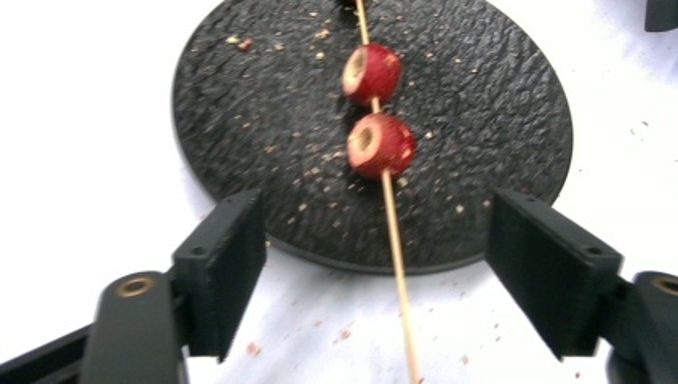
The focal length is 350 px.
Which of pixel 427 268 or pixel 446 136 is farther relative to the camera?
pixel 446 136

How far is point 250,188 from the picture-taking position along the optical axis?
154 millimetres

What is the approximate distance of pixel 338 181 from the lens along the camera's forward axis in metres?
0.167

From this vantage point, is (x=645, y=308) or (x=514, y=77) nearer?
(x=645, y=308)

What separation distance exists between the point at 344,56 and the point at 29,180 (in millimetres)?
176

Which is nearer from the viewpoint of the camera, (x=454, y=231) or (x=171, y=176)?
(x=454, y=231)

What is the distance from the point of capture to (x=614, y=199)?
0.189 m

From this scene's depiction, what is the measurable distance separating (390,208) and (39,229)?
0.159 metres

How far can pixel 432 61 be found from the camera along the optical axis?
0.212 meters

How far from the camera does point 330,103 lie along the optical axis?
191 millimetres

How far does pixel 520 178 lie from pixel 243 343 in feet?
0.483

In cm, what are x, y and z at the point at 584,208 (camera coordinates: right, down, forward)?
(13.1, 0.9, 18.5)

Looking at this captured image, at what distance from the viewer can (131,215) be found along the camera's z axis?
162 mm

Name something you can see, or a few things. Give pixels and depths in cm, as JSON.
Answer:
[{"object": "wooden skewer", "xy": [395, 247], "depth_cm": 14.0}, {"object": "round black plate", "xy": [242, 120], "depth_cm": 17.4}]

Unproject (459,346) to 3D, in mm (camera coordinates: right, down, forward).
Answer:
(52, 66, 148)

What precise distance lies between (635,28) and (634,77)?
0.185 feet

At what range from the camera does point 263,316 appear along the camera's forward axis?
0.483 feet

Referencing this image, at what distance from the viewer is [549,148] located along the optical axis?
0.176m
